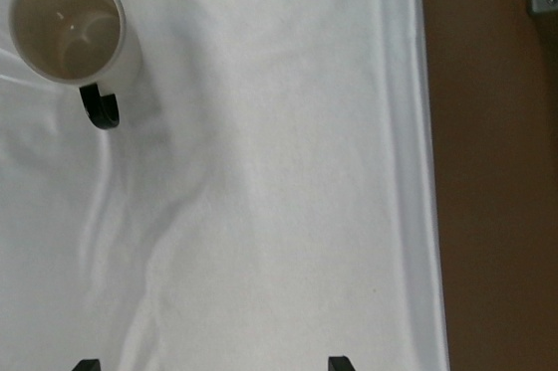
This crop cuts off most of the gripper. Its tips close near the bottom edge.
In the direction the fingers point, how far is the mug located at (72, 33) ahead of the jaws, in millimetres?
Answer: The mug located at (72, 33) is 248 mm ahead.
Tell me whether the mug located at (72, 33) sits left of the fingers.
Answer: Yes.
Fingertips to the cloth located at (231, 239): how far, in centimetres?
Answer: The gap is 26.4 cm.
